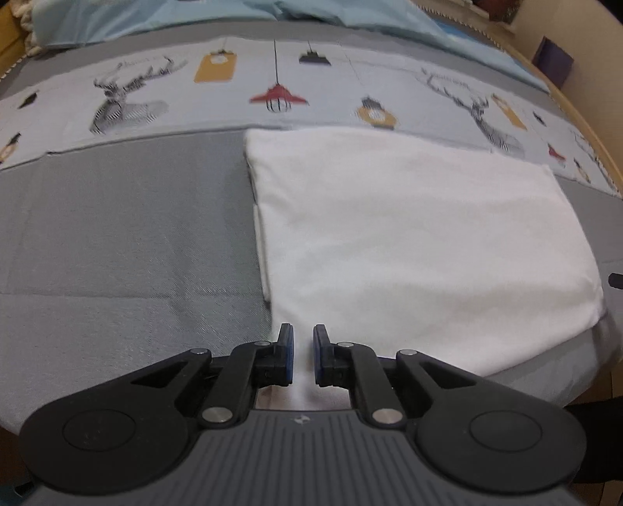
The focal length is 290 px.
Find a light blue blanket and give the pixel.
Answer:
[155, 19]

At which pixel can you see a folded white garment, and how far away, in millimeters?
(409, 241), 243 millimeters

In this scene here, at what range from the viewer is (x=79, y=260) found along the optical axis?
21.5cm

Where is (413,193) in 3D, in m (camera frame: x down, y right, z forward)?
(-0.067, 0.106, 0.268)

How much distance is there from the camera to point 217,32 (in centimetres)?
46.5

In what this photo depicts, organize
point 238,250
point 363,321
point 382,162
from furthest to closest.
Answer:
1. point 382,162
2. point 238,250
3. point 363,321

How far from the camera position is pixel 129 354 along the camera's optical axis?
0.190 meters

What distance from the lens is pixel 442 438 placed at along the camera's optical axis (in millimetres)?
50

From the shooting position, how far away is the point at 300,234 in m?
0.232

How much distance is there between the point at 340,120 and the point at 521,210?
264mm

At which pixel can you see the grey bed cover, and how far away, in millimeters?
[116,253], 224 millimeters

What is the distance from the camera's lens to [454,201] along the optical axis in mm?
273

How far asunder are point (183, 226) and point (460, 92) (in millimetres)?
582

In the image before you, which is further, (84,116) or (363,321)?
(84,116)

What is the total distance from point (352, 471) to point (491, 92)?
80.1cm

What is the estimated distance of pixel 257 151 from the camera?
267 mm

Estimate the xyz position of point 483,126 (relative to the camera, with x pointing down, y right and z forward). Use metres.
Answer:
(-0.245, 0.322, 0.414)

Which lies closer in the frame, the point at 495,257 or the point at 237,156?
the point at 495,257

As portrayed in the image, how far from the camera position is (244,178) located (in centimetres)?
27.8

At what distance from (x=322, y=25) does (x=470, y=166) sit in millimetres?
537
